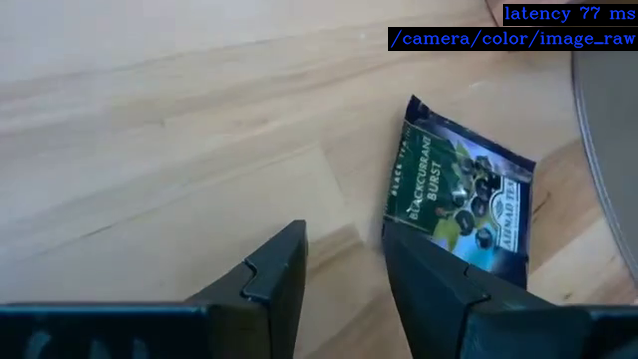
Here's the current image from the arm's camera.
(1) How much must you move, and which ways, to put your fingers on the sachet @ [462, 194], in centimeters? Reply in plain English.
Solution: The hand-frame displacement from the fingertips to the sachet @ [462, 194] is 4.8 centimetres to the right, 0.5 centimetres up and 2.7 centimetres forward.
